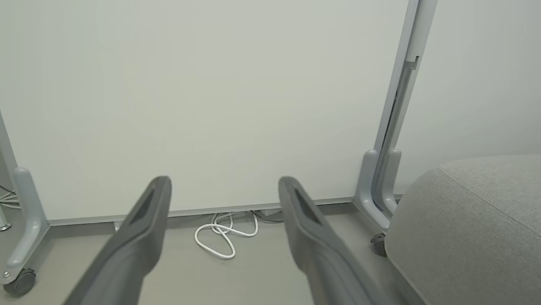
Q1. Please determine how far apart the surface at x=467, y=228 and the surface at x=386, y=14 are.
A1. I'd say 0.515m.

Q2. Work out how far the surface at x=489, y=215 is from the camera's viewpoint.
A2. Close to 0.462m.

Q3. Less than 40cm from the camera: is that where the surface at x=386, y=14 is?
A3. no

